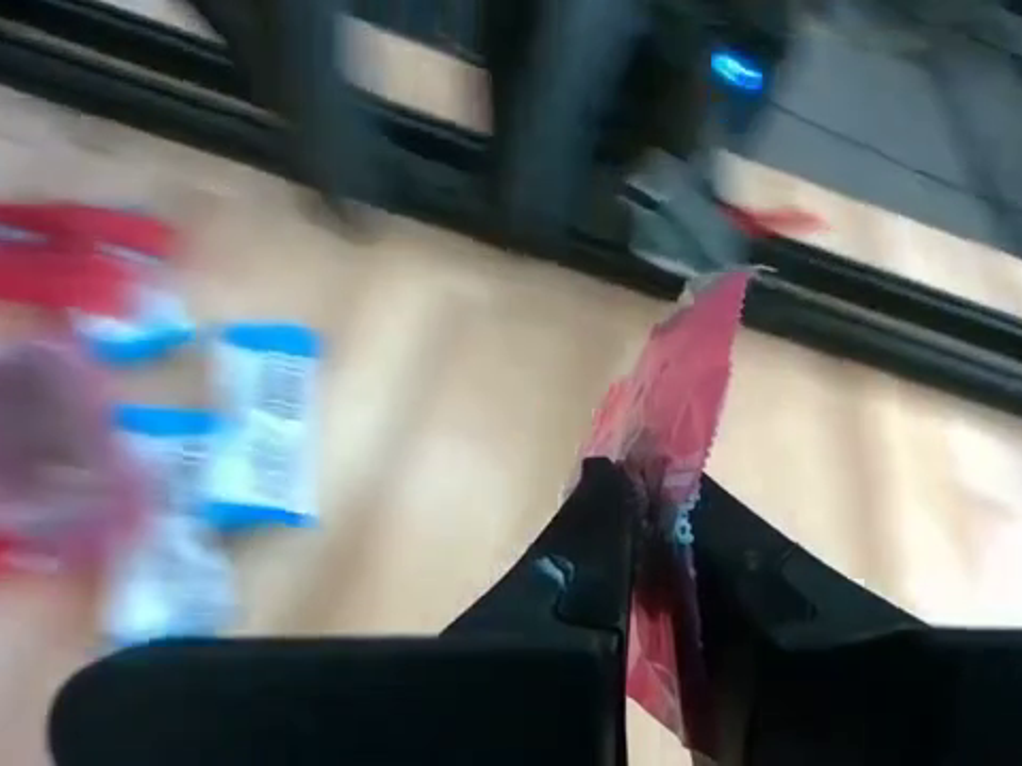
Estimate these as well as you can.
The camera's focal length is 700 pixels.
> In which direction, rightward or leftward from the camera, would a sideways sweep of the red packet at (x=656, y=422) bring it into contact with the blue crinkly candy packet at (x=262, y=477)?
leftward
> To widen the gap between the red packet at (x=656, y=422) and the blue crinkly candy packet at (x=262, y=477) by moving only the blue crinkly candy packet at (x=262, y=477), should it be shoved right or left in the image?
left
